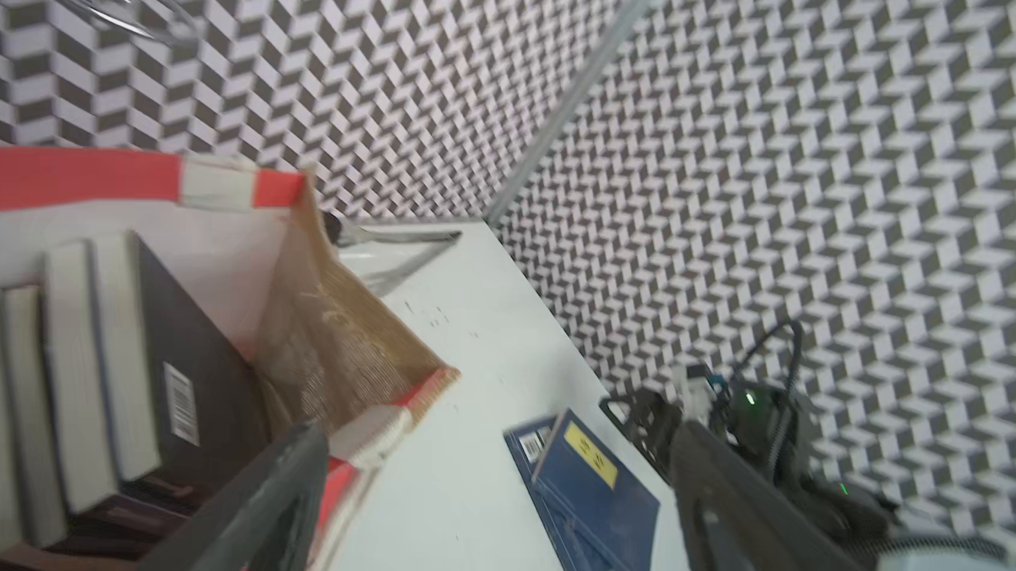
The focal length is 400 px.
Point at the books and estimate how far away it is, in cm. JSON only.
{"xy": [72, 353], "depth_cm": 19.3}
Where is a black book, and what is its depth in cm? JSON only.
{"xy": [202, 360], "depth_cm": 27.2}
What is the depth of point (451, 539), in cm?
43.5
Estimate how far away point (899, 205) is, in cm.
51.7
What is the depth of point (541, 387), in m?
0.69
